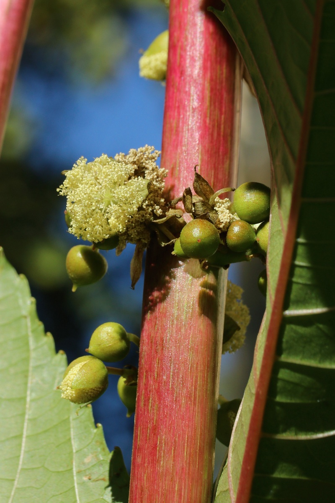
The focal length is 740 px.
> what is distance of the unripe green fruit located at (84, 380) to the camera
6.7 in
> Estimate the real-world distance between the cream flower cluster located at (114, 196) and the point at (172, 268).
0.8 in
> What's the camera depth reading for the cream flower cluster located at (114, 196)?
6.7 in
